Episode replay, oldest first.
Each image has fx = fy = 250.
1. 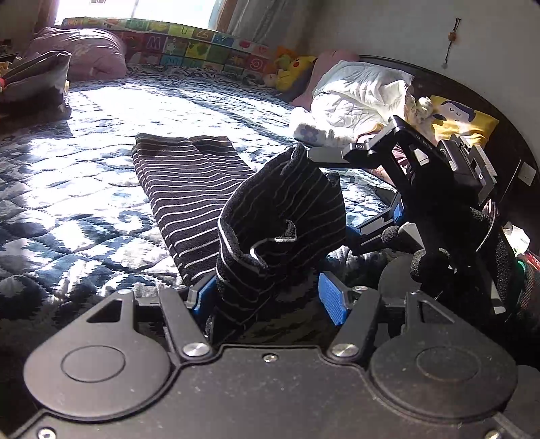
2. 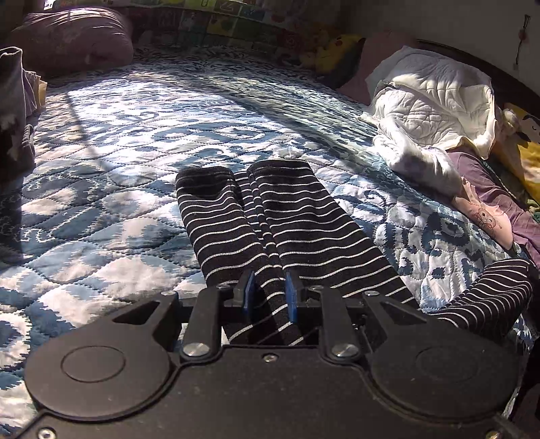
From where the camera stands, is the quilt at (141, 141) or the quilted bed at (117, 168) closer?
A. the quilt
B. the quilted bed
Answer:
B
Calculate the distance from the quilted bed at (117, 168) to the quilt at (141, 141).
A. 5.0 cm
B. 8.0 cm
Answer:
B
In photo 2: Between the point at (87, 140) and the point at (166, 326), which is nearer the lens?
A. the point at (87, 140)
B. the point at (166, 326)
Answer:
B
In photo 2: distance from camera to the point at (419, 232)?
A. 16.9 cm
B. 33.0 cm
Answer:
B
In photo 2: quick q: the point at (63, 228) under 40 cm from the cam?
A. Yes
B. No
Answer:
A
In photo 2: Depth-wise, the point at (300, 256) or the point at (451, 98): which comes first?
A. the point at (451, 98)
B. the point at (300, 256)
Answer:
B
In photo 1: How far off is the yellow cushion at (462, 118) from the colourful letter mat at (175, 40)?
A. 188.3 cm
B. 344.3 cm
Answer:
A
